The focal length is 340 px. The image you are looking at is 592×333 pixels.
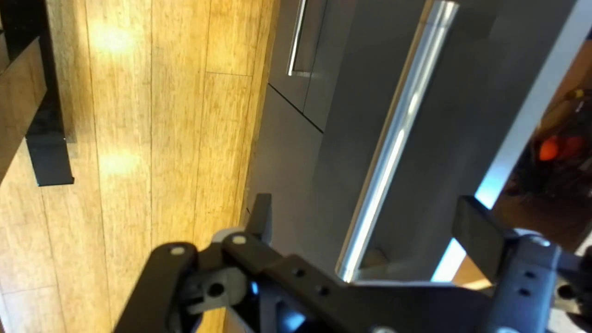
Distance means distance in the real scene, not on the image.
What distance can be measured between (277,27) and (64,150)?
22.82 inches

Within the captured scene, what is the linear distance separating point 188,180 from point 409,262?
0.812m

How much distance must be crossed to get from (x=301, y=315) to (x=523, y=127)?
0.349 meters

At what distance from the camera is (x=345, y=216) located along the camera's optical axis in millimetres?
610

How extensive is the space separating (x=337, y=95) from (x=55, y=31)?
0.663 metres

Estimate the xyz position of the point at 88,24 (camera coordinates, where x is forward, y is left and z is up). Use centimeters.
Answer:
(78.8, 48.8, 33.2)

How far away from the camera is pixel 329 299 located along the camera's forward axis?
0.080m

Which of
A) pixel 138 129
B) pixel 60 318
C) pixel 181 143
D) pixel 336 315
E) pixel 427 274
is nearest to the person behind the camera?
pixel 336 315

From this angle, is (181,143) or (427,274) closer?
(427,274)

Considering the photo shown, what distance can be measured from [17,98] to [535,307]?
1.970 ft

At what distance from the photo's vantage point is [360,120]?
563 mm

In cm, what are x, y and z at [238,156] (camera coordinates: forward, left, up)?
(112.9, 19.9, 3.9)

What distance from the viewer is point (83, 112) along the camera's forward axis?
874mm

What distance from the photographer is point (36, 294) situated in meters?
1.074

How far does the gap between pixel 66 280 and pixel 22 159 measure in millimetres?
447

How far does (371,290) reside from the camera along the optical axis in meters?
0.091

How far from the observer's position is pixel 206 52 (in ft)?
3.050

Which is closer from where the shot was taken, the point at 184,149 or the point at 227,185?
the point at 184,149

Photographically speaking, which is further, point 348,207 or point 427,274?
point 348,207

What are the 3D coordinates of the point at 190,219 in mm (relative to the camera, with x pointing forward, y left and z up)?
(1174, 373, -179)

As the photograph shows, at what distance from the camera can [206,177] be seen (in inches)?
44.08

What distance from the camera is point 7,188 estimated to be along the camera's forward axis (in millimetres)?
888

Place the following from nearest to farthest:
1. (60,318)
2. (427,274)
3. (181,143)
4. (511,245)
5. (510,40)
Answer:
1. (511,245)
2. (510,40)
3. (427,274)
4. (181,143)
5. (60,318)
